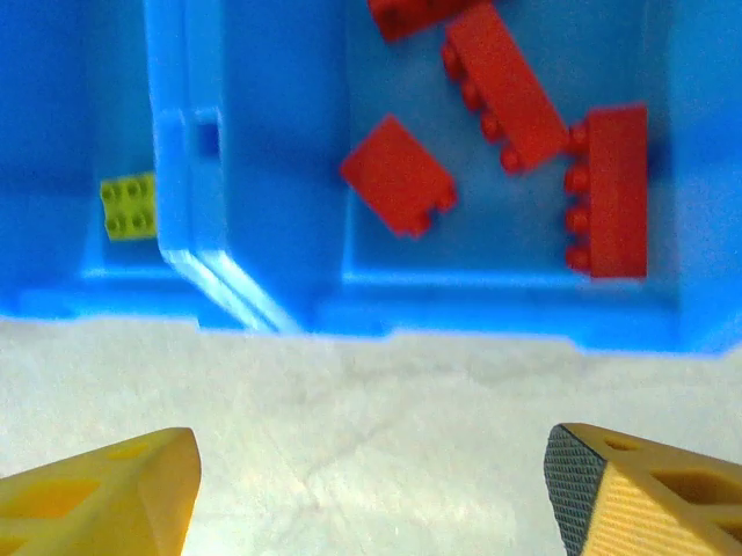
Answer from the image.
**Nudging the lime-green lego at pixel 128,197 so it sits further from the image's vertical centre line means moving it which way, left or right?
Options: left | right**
left

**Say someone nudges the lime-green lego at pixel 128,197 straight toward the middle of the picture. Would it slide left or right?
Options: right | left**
right

